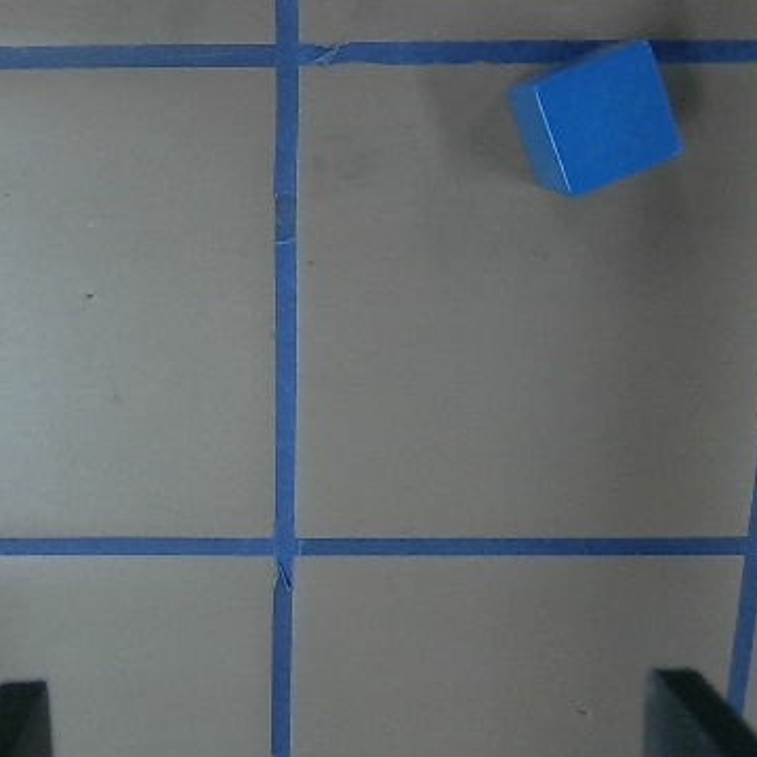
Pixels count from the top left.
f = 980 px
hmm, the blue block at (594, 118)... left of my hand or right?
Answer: right
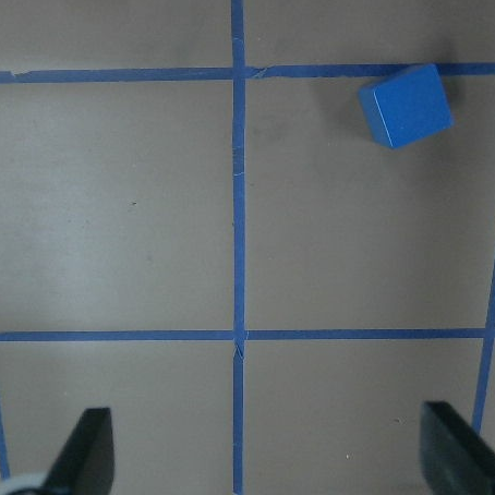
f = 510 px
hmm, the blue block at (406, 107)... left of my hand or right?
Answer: right
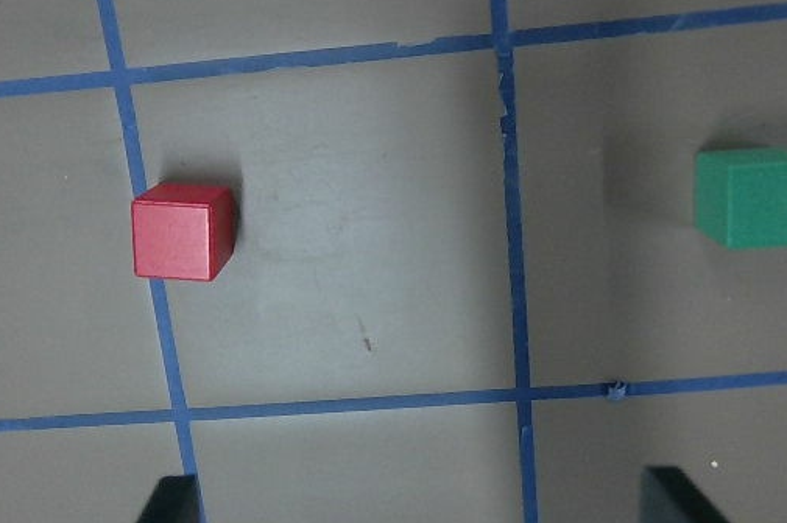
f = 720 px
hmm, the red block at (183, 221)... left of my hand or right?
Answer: left
